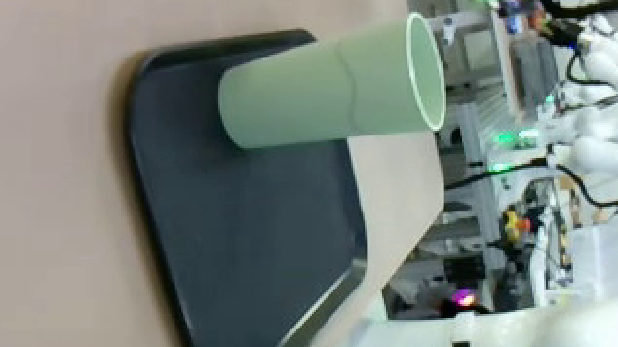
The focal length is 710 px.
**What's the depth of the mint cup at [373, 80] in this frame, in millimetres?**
Approx. 475 mm

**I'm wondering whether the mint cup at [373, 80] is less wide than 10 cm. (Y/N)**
Y

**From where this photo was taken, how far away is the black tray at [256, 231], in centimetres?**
Approx. 56 cm

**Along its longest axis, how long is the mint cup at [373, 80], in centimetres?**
Approx. 17 cm

